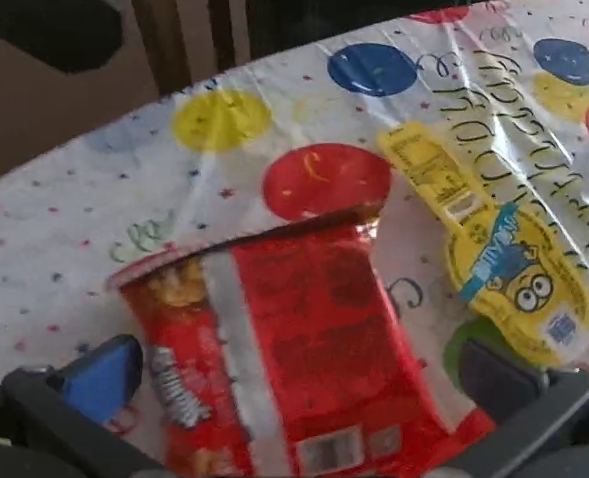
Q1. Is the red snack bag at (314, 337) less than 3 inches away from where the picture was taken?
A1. no

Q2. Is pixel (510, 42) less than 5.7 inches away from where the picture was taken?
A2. no

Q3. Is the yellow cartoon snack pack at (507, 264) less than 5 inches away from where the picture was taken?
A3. no

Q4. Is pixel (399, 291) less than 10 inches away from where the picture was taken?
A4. yes

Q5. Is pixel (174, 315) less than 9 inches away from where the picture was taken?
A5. yes

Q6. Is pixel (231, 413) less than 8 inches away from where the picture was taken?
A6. yes

